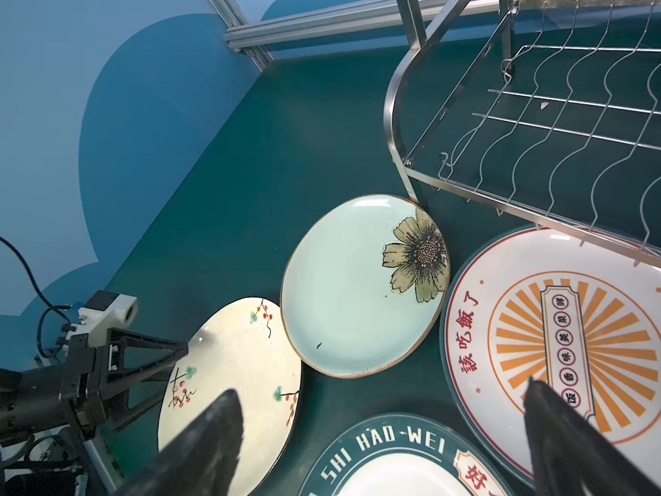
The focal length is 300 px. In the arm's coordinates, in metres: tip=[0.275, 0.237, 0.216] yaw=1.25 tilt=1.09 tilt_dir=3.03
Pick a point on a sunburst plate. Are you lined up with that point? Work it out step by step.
Sunburst plate: pixel (594, 338)
Where the gripper would land if lowered vertically: (463, 426)
Gap right in the picture ≈ 0.113 m
Gap up in the picture ≈ 0.054 m
Picture right, in the arm's axes = (cos(yaw), sin(yaw)) = (cos(1.25), sin(1.25)) = (0.315, 0.949)
Picture up, in the arm's axes = (-sin(yaw), cos(yaw)) = (-0.949, 0.315)
Move = gap right × picture right + gap up × picture up = 0.113 × (0.315, 0.949) + 0.054 × (-0.949, 0.315) = (-0.016, 0.124) m
Goal = tip + move = (0.275, 0.237) + (-0.016, 0.124) = (0.259, 0.361) m
Distance to move = √((-0.016)² + 0.124²) = 0.125 m
Lined up (within 0.02 m)? 0.125 ≥ 0.02, so no
